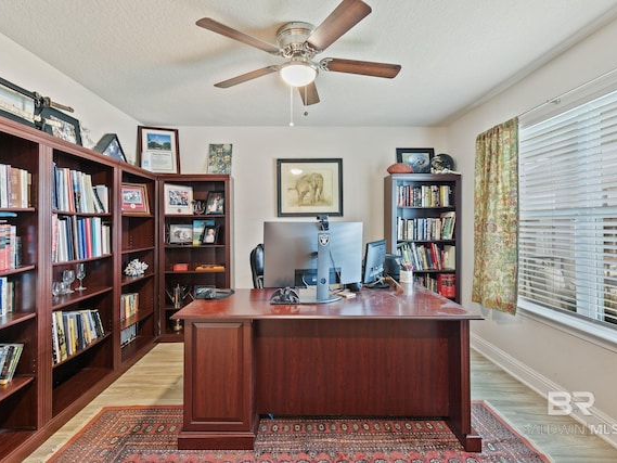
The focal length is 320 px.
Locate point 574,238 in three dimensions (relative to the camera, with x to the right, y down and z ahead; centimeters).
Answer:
(185, 5, 220)

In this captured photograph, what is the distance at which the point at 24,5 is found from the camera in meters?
1.73

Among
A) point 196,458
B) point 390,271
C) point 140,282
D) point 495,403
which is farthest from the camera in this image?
point 140,282

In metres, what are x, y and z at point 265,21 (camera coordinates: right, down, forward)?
(-0.25, -1.23, 1.86)

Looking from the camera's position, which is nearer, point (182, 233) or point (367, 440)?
point (367, 440)

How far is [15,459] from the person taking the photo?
170cm

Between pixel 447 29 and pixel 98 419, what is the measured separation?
3374mm

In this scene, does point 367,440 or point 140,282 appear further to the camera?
point 140,282

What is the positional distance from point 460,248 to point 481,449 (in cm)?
217

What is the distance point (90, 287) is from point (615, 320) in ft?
12.4

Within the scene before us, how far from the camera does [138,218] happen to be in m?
3.37

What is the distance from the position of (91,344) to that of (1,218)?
1.10 meters

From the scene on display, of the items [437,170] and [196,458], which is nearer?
[196,458]

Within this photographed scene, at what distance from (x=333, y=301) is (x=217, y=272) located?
6.66 feet

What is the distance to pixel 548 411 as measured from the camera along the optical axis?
2.17 m

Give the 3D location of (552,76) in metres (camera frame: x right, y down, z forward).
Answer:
(1.78, -1.13, 2.31)

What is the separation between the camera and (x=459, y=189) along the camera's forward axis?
3554 mm

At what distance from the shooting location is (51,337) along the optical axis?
2.00 meters

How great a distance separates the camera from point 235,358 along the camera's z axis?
6.01 ft

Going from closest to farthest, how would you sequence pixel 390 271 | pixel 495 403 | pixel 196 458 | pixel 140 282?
pixel 196 458 < pixel 495 403 < pixel 390 271 < pixel 140 282

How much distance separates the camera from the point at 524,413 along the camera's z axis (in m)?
2.15

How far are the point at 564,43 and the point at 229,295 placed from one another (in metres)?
2.83

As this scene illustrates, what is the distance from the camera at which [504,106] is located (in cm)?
283
